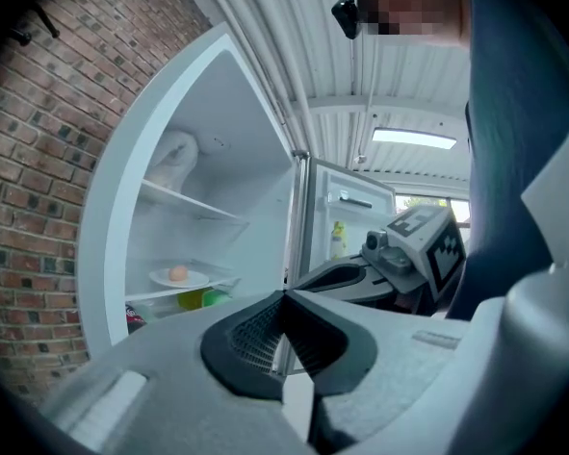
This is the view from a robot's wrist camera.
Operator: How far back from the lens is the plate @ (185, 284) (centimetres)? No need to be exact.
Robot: I'd say 30 cm.
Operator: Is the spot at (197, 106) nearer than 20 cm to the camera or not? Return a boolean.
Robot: False
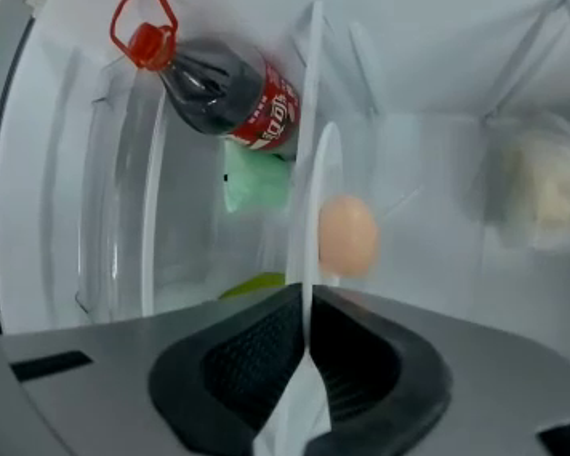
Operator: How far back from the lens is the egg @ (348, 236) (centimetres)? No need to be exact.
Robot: I'd say 14 cm.
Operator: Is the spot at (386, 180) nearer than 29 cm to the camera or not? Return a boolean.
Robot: False
